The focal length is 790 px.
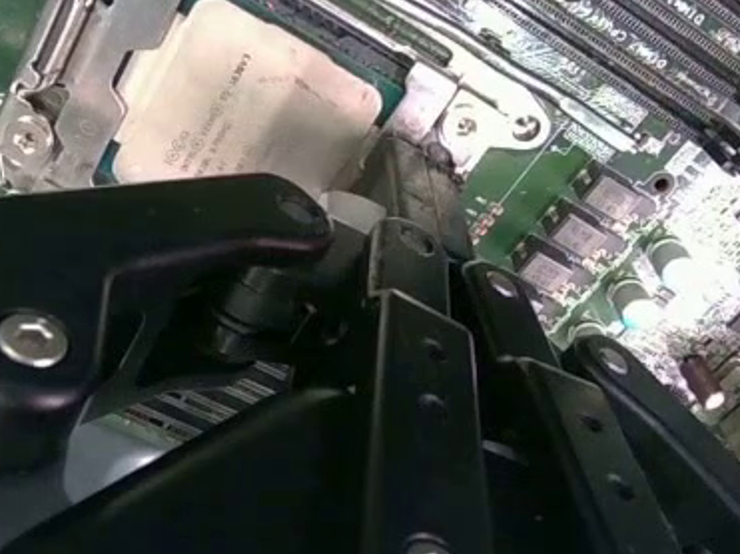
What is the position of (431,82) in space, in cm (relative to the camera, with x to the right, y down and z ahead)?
(1.2, -3.7, 14.8)

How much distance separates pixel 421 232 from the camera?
13.1cm

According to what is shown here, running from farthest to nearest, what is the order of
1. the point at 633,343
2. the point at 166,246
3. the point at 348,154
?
the point at 633,343, the point at 348,154, the point at 166,246

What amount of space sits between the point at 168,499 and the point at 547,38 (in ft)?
0.368

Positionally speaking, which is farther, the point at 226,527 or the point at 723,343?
the point at 723,343

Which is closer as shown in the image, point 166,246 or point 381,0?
point 166,246

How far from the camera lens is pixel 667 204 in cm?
16.8

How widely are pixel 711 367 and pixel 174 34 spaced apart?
0.144 meters

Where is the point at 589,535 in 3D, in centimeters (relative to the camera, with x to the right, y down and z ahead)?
(2.2, 2.6, 8.1)

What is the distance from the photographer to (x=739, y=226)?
171mm

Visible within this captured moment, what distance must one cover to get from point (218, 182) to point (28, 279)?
38mm

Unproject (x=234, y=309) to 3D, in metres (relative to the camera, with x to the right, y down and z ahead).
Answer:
(-0.019, 0.005, 0.110)

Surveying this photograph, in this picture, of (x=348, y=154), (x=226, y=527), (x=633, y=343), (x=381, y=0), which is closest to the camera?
(x=226, y=527)

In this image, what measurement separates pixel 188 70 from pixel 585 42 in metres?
0.074

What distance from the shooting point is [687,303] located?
0.599 ft

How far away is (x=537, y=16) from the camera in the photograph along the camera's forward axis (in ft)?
0.472

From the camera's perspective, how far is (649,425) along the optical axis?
4.48 inches

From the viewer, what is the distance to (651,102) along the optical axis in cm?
15.3

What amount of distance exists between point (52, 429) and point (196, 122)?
8.7cm

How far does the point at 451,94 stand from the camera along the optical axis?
0.149m

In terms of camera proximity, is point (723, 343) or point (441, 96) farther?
point (723, 343)

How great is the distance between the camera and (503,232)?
0.171m

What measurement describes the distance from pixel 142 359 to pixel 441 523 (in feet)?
0.161
